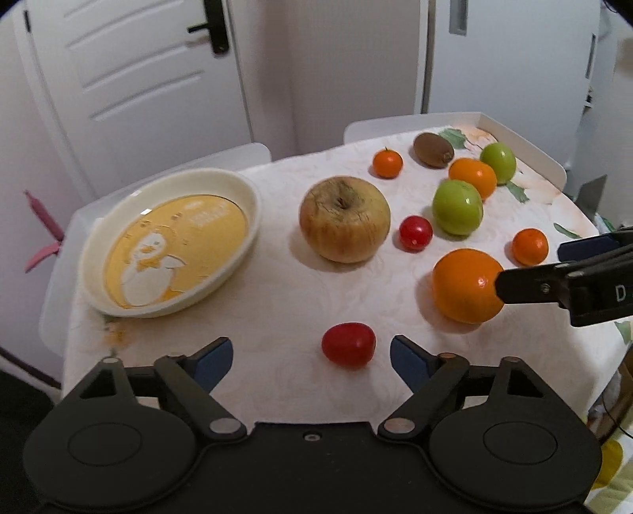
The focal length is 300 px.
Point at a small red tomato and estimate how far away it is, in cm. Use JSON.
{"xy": [348, 345], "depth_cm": 18.0}
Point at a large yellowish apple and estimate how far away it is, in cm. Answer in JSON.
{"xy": [343, 213], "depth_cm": 20.9}
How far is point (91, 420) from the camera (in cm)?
5.1
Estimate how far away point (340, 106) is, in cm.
71.8
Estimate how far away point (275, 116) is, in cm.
111.0
